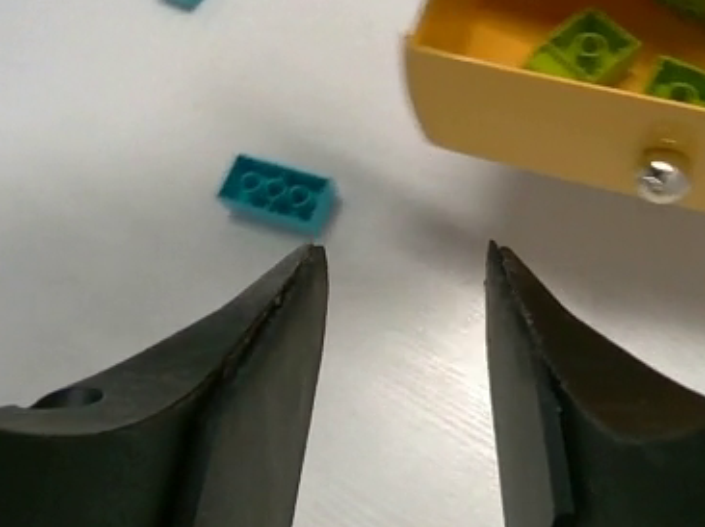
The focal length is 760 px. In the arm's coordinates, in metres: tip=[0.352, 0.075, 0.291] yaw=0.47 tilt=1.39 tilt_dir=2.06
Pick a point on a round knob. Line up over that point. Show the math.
Round knob: pixel (665, 183)
Where the gripper would land: (472, 465)
Gap right in the image: about 0.084 m
Gap up in the image: about 0.084 m
Image right, in the arm's axes = (cos(yaw), sin(yaw)) = (cos(0.47), sin(0.47)) = (0.892, 0.453)
Image up, in the arm's axes = (-sin(yaw), cos(yaw)) = (-0.453, 0.892)
Move = gap right * image right + gap up * image up = 0.084 * (0.892, 0.453) + 0.084 * (-0.453, 0.892) = (0.037, 0.113) m
Target = tip + move = (0.352, 0.075) + (0.037, 0.113) = (0.389, 0.188) m
Distance to move = sqrt(0.037^2 + 0.113^2) = 0.119 m
Lined up before the move (within 0.02 m)? 0.119 >= 0.02, so no
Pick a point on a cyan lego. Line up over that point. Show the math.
Cyan lego: pixel (268, 193)
Where the gripper would land: (472, 465)
Gap right in the image: about -0.119 m
Gap up in the image: about 0.152 m
Image right, in the arm's axes = (cos(yaw), sin(yaw)) = (cos(0.47), sin(0.47)) = (0.892, 0.453)
Image up, in the arm's axes = (-sin(yaw), cos(yaw)) = (-0.453, 0.892)
Move = gap right * image right + gap up * image up = -0.119 * (0.892, 0.453) + 0.152 * (-0.453, 0.892) = (-0.175, 0.082) m
Target = tip + move = (0.352, 0.075) + (-0.175, 0.082) = (0.177, 0.157) m
Distance to move = sqrt((-0.175)^2 + 0.082^2) = 0.193 m
Lined up before the move (within 0.02 m)? 0.193 >= 0.02, so no
